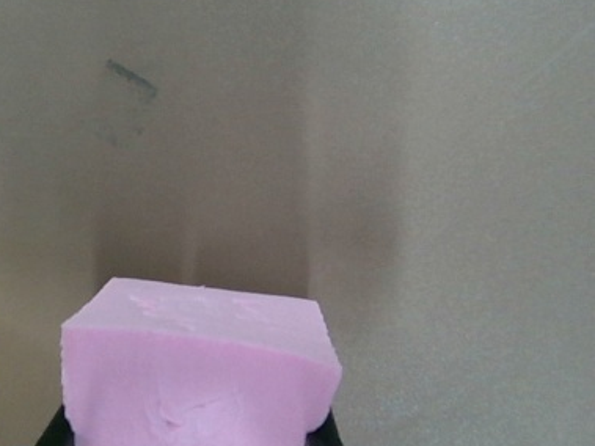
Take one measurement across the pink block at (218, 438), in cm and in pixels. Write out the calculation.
Real span ~ 5.0 cm
Edge pixels: (74, 429), (303, 444)
Span in pixels = sqrt((303 - 74)**2 + (444 - 429)**2) = 229 px
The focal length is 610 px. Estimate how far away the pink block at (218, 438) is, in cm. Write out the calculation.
Depth = focal length * real span / span in pixels = 610 * 5.0 / 229 = 13.3 cm
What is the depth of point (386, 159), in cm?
19.0
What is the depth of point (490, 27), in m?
0.184
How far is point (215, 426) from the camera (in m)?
0.130
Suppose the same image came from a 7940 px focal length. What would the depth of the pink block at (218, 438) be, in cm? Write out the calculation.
Depth = focal length * real span / span in pixels = 7940 * 5.0 / 229 = 173.4 cm
